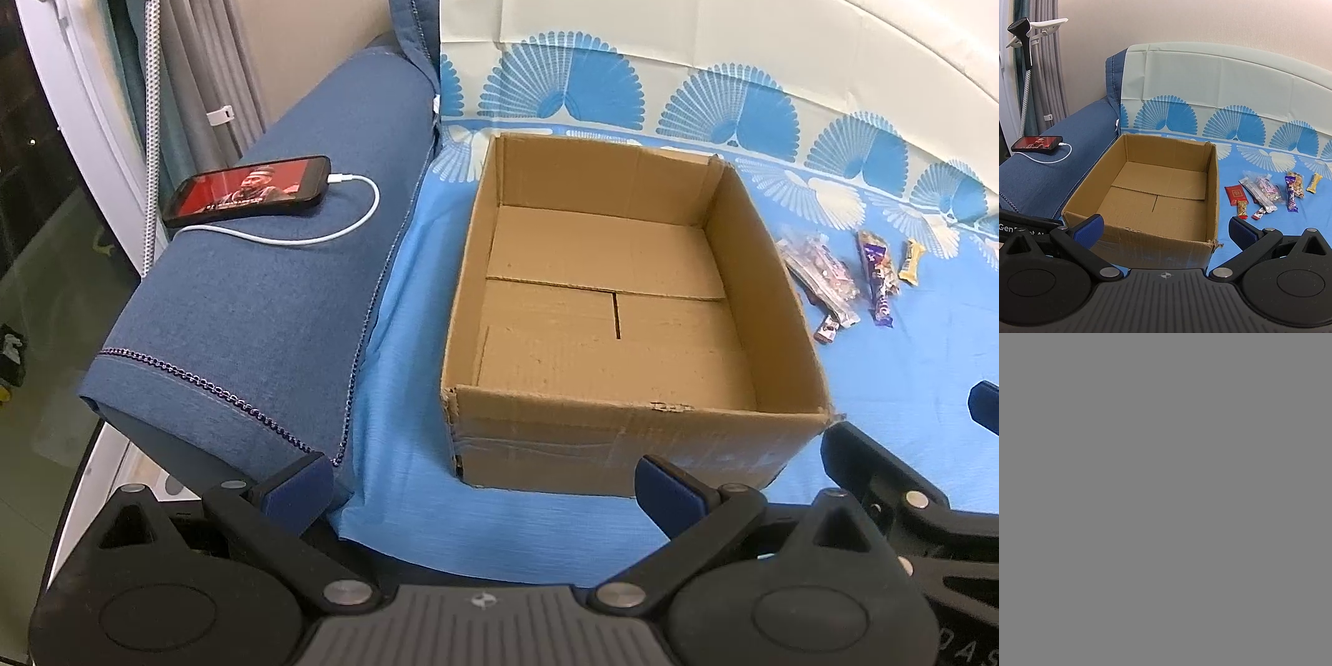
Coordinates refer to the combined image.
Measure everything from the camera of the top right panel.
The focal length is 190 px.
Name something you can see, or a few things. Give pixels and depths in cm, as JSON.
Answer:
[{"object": "cardboard box", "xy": [1143, 202], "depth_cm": 47.9}, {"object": "purple bar", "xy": [1290, 196], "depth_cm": 48.8}, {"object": "small yellow bar", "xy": [1313, 182], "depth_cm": 54.0}, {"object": "blue sheet", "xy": [1326, 217], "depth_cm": 42.5}]

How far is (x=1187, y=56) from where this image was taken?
67.1 centimetres

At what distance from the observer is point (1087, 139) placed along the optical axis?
582 mm

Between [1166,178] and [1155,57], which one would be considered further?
[1155,57]

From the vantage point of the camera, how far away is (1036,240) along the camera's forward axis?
0.075m

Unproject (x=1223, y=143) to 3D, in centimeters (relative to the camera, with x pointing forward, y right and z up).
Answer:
(77.0, 23.9, 9.5)

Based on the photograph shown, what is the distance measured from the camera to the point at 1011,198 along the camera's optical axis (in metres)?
0.310

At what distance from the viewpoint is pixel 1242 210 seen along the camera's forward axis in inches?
18.81

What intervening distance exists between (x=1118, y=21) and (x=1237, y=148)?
86.0cm

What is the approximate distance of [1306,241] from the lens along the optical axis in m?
0.065

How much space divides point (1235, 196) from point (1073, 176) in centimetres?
47.6

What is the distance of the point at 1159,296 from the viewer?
4.5cm

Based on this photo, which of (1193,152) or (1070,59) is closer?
(1193,152)

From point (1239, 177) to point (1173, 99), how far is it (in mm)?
401

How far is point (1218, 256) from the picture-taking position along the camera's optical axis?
37.6cm

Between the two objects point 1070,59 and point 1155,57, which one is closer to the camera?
point 1155,57

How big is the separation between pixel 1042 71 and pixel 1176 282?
113.1cm

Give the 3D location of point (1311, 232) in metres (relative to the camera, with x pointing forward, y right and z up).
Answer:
(0.072, 0.074, -0.033)
